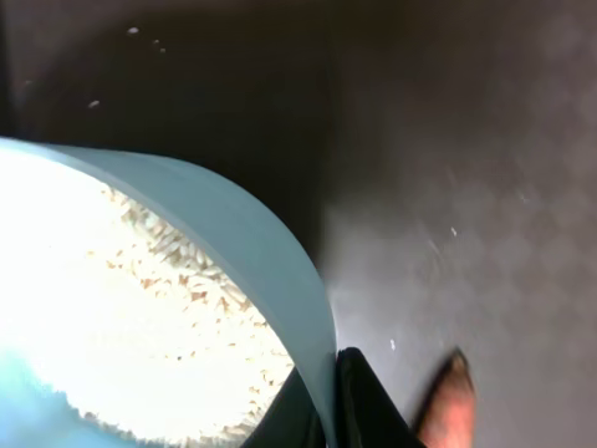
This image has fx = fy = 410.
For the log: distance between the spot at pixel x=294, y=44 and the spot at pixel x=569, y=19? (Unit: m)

0.085m

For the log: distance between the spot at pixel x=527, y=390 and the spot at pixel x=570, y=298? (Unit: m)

0.041m

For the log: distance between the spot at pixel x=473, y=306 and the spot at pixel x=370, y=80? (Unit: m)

0.088m

